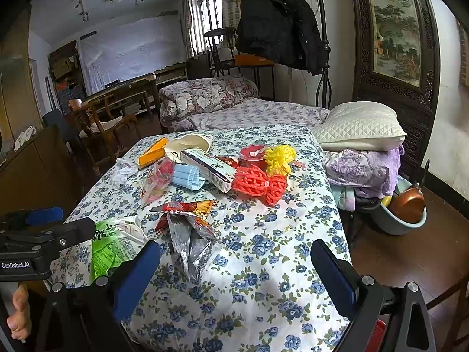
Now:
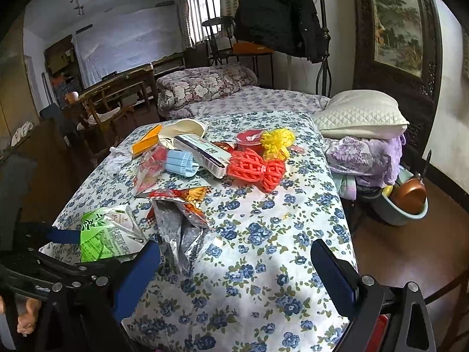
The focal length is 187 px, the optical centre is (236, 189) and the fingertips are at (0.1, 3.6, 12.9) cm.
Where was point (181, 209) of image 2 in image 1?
[192, 222]
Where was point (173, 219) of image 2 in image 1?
[184, 231]
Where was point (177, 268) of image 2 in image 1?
[186, 276]
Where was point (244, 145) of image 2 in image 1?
[248, 161]
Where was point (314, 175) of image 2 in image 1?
[314, 189]
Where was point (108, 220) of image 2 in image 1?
[119, 230]
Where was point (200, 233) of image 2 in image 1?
[208, 244]
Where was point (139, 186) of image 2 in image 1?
[147, 198]
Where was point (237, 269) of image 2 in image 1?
[242, 277]
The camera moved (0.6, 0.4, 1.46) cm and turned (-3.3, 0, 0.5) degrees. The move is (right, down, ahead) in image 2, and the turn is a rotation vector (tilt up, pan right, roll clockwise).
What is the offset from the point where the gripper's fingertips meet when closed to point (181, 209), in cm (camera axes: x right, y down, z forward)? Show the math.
Same point in image 1: (192, 222)
Lens distortion: small
With the camera's turn undone = (192, 222) rotated by (3.3, 0, -0.5) degrees = (193, 211)
Disparity in x = 193 - 181 = 12 px
Pixels from centre = 193 - 236 = -43 px
Depth = (focal length * move right - pixels from centre * move ahead) / disparity = (187 * 0.6 - (-43) * 1.46) / 12 = (112.2 - (-62.78)) / 12 = 174.98 / 12 = 14.6 cm
Right of the camera = (x - centre x) * depth / focal length = (181 - 236) * 14.6 / 187 = -4.3 cm
Down from the camera = (y - centre y) * depth / focal length = (209 - 189) * 14.6 / 187 = 1.6 cm
From the fingertips = (right, down, depth) - fingertips = (-4.3, 1.6, 14.6) - (0.1, 3.6, 12.9) = (-4.4, -2.0, 1.7) cm
Between the fingers? no
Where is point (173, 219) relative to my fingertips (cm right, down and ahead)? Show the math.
Same point in image 1: (184, 231)
Lens distortion: small
With the camera's turn undone = (184, 231) rotated by (3.3, 0, -0.5) degrees = (185, 220)
Disparity in x = 185 - 173 = 12 px
Pixels from centre = 185 - 236 = -51 px
Depth = (focal length * move right - pixels from centre * move ahead) / disparity = (187 * 0.6 - (-51) * 1.46) / 12 = (112.2 - (-74.46)) / 12 = 186.66 / 12 = 15.6 cm
Right of the camera ~ -5.4 cm
Down from the camera ~ 2.6 cm
From the fingertips = (right, down, depth) - fingertips = (-5.4, 2.6, 15.6) - (0.1, 3.6, 12.9) = (-5.5, -1.0, 2.7) cm
Between the fingers? no
